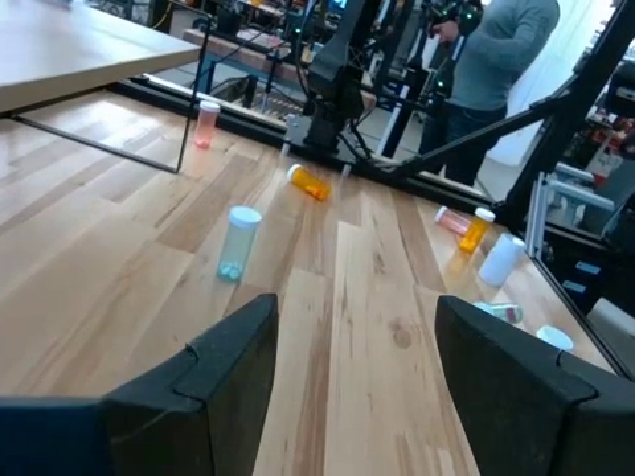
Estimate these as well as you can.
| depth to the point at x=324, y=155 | 71.4 centimeters |
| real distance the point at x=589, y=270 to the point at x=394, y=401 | 66.3 centimeters |
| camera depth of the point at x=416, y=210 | 68.5 centimeters |
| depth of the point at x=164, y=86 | 76.7 centimeters |
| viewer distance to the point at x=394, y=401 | 31.7 centimeters |
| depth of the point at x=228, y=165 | 59.9 centimeters |
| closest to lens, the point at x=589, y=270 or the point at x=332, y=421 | the point at x=332, y=421 |
